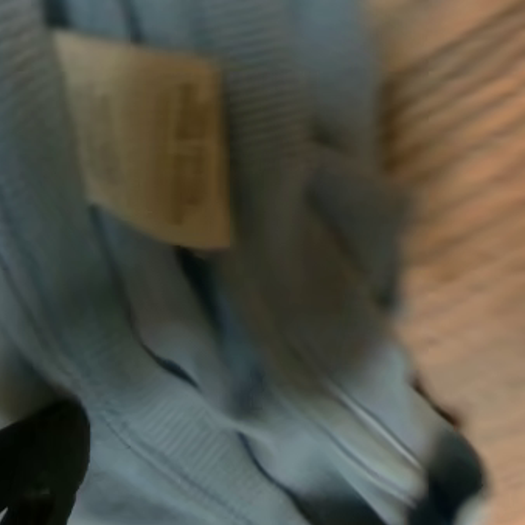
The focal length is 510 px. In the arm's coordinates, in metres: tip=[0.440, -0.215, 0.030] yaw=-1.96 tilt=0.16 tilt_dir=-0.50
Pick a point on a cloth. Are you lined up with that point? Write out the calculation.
Cloth: pixel (13, 305)
Where the gripper would land: (325, 359)
Gap right in the image: about -0.065 m
Gap up in the image: about 0.018 m
Image right, in the arm's axes = (cos(yaw), sin(yaw)) = (cos(-1.96), sin(-1.96)) = (-0.379, -0.925)
Image up, in the arm's axes = (-sin(yaw), cos(yaw)) = (0.925, -0.379)
Move = gap right * image right + gap up * image up = -0.065 * (-0.379, -0.925) + 0.018 * (0.925, -0.379) = (0.041, 0.053) m
Goal = tip + move = (0.440, -0.215) + (0.041, 0.053) = (0.481, -0.162) m
Distance to move = sqrt(0.041^2 + 0.053^2) = 0.067 m
Lined up (within 0.02 m)? 0.067 >= 0.02, so no
